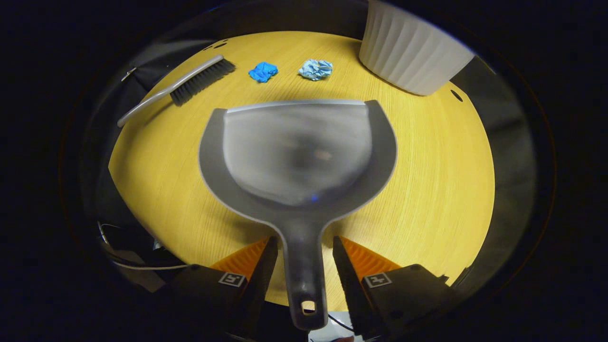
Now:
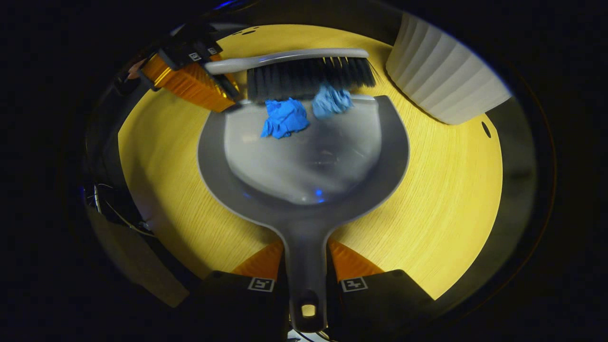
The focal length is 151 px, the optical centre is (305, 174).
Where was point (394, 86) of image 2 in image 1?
[372, 73]
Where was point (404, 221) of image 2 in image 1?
[417, 174]
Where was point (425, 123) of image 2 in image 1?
[404, 98]
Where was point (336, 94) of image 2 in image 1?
moved
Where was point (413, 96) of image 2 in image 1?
[389, 78]
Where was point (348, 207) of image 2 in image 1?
[376, 165]
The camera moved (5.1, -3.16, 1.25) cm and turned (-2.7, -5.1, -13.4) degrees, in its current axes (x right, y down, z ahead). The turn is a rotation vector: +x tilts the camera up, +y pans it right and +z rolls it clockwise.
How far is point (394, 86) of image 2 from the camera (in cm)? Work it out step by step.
Same point in image 1: (372, 73)
Lens distortion: too large to triangulate
Depth by eye ≈ 17.9 cm
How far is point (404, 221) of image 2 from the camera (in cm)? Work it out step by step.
Same point in image 1: (417, 174)
Lens distortion: too large to triangulate
Depth by eye ≈ 14.4 cm
